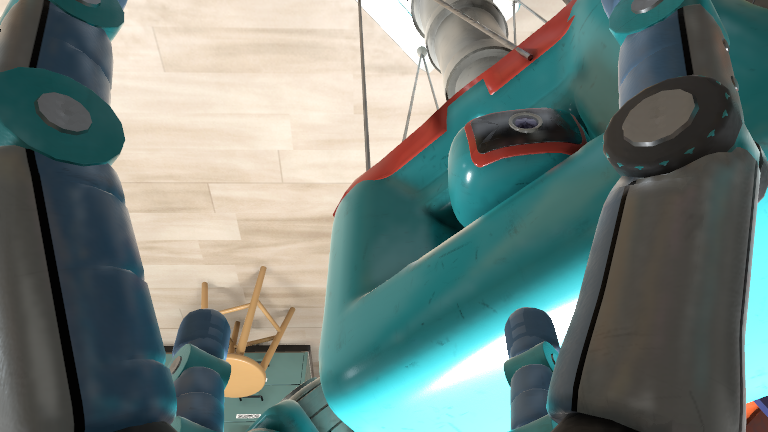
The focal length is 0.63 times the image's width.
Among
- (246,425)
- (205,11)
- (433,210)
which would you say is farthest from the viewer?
(246,425)

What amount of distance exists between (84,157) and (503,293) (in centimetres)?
27.8

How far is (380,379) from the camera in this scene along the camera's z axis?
35.1cm

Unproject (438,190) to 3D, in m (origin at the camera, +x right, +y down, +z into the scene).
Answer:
(0.055, -0.026, 0.490)

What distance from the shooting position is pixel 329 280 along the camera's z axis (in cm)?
47.7

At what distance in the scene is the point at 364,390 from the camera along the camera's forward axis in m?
0.36

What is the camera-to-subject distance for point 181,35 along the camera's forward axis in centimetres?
157.3

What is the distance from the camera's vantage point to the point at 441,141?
1.674ft

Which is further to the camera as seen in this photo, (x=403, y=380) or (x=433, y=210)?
(x=433, y=210)

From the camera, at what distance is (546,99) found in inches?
17.57

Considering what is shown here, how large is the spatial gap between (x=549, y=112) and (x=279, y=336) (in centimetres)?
209.0

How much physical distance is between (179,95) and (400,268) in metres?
1.53

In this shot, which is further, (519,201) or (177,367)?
(519,201)

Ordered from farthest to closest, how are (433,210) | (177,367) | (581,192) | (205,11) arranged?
(205,11) > (433,210) > (581,192) > (177,367)

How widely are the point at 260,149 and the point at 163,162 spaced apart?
0.38 metres

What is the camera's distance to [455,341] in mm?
322

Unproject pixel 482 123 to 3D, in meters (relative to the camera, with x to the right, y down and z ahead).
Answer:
(0.073, -0.068, 0.359)

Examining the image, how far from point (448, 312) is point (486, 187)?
0.10 metres

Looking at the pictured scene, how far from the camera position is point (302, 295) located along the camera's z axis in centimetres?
236.7

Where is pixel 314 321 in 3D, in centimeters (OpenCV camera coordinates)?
(-35.5, 53.9, 249.3)

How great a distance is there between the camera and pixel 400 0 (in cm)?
129.6

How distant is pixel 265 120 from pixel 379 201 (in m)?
1.37

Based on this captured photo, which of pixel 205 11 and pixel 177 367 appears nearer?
pixel 177 367
